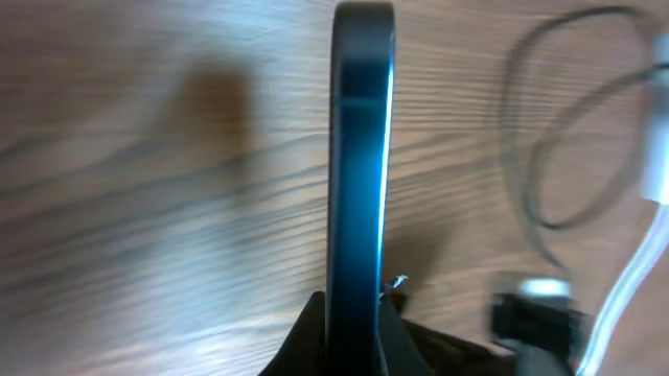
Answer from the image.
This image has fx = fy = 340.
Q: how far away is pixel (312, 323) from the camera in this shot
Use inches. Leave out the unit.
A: 2.9
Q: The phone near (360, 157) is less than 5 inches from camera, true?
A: Yes.
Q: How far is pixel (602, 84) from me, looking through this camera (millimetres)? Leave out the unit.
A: 300
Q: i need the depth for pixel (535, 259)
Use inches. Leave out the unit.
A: 13.7
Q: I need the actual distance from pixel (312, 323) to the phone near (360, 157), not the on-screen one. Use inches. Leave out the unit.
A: 1.6
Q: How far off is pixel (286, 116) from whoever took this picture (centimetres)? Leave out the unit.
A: 18.6
